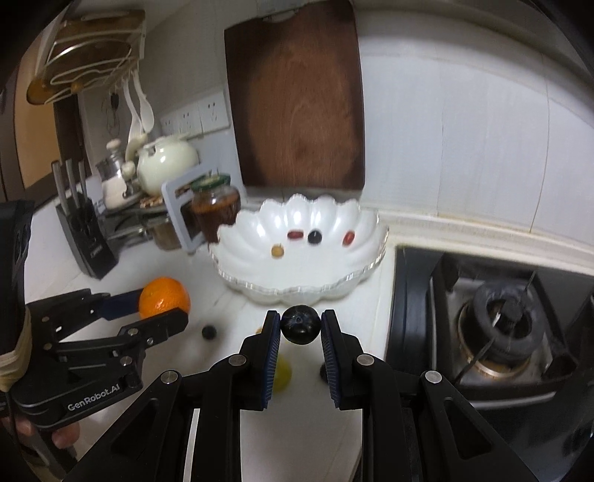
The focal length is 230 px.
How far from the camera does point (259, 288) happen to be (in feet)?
0.846

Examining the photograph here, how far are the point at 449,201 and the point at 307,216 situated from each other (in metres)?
0.297

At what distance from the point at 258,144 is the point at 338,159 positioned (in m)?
0.168

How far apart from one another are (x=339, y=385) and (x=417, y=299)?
0.271m

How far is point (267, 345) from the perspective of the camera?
8.8 cm

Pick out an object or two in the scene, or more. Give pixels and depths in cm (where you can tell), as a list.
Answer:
- bowl [256,229]: 44.7 cm
- orange [165,298]: 14.1 cm
- gas stove [498,322]
- dark round fruit [299,324]: 11.6 cm
- knife block [83,229]

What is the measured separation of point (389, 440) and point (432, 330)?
24.9 cm

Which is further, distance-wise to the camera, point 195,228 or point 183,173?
point 195,228

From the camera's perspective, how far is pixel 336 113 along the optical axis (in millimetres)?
338

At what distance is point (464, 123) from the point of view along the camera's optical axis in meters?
0.278

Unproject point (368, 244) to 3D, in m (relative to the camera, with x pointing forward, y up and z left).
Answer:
(0.372, 0.017, -0.114)

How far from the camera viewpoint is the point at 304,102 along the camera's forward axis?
34.5cm

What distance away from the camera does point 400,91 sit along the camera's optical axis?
0.968 ft

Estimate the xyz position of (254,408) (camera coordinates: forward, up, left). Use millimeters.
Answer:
(64, -52, 15)

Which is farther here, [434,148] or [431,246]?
[431,246]

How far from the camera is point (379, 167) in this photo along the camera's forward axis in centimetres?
39.7

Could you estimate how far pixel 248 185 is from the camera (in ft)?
1.612
